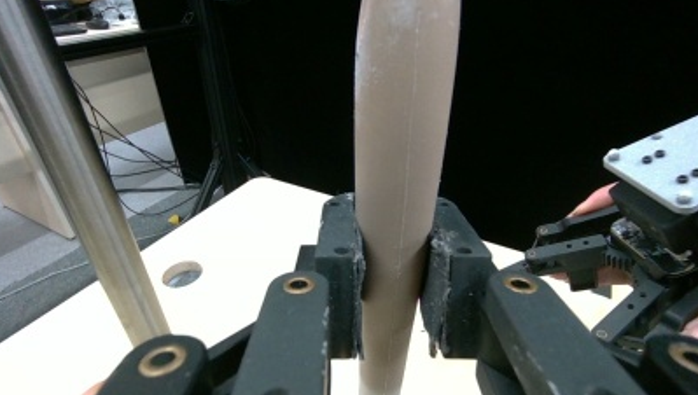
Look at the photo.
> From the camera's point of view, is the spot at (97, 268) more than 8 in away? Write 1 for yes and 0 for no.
0
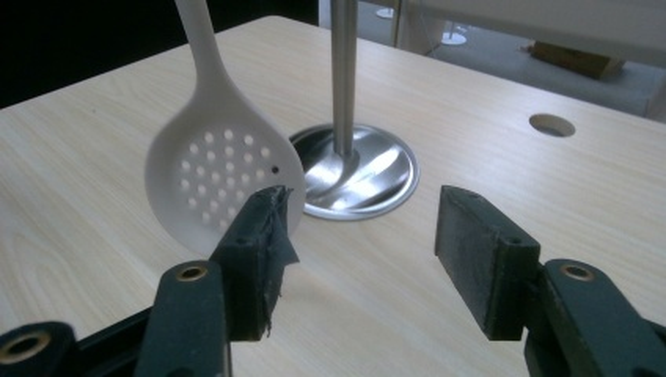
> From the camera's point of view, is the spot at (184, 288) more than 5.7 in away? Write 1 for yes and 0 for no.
0
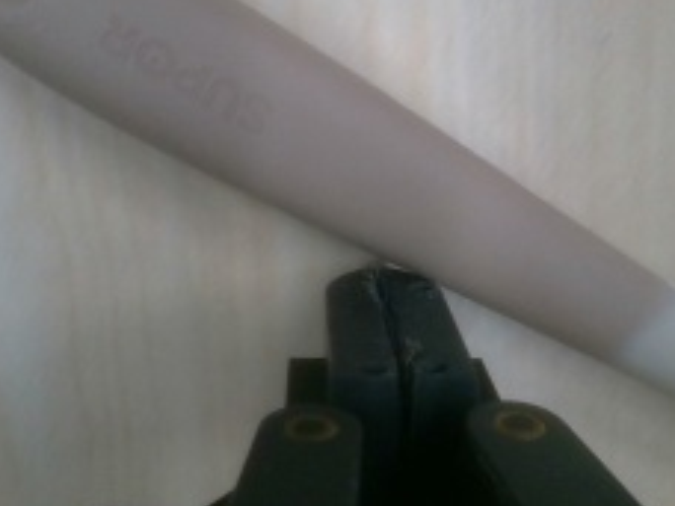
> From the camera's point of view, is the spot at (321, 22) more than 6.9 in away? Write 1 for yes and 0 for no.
0
